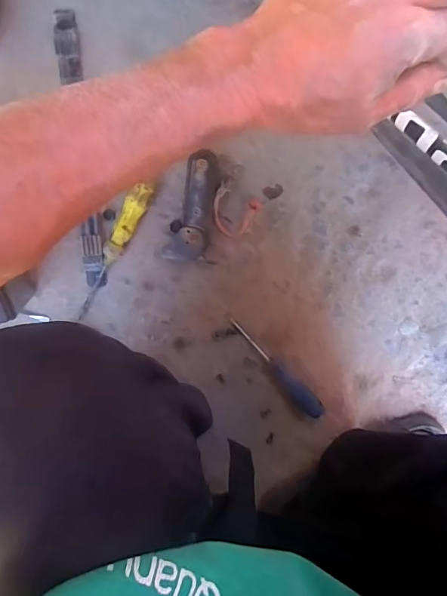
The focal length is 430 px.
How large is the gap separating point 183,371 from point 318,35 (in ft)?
1.49

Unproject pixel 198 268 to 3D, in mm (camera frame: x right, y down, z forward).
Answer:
(-33, -39, 572)

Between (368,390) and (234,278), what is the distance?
0.25 metres

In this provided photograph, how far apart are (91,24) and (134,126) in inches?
15.27

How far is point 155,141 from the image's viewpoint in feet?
0.74

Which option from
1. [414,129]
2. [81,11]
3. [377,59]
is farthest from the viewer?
[81,11]

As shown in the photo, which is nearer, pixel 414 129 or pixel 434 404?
pixel 414 129

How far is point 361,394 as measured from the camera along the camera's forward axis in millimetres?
610

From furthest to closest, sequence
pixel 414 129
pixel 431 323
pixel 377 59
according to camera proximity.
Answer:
pixel 431 323 → pixel 414 129 → pixel 377 59

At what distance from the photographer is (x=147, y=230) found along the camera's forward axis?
0.56m

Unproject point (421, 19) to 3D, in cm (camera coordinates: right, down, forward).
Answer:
(10.1, -14.2, 21.7)

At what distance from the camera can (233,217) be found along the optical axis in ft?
1.85

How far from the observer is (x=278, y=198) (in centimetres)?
55.9

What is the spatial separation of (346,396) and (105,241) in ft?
1.30

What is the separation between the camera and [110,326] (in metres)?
0.58

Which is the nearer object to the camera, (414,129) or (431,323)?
(414,129)

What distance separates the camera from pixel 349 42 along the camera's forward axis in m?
0.22

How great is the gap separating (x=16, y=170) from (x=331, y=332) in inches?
18.49

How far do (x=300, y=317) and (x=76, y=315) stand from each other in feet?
0.99

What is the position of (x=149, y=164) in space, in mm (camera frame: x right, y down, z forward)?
(-40, -73, 234)

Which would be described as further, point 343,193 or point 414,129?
point 343,193

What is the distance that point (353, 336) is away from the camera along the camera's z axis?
59.4 cm

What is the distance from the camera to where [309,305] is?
1.888 ft
